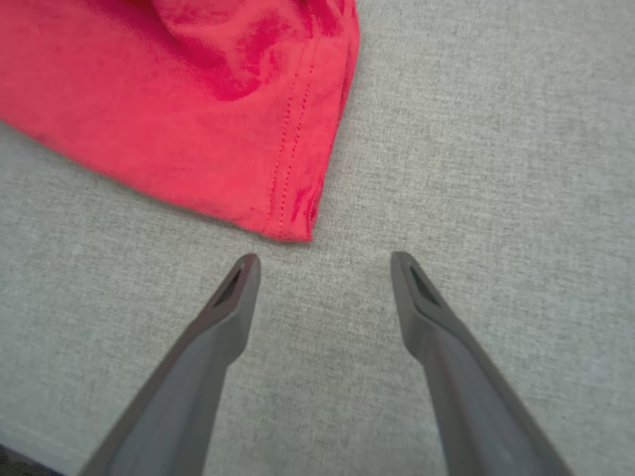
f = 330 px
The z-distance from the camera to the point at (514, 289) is 11.0 cm.
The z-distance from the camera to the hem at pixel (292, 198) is 11.7 cm.
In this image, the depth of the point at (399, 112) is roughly 13.5 cm.
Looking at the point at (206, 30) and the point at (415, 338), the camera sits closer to the point at (415, 338).
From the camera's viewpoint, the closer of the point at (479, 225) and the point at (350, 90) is the point at (479, 225).
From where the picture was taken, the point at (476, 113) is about 13.2 cm away.
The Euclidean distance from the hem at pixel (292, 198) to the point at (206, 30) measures 8.5 cm.
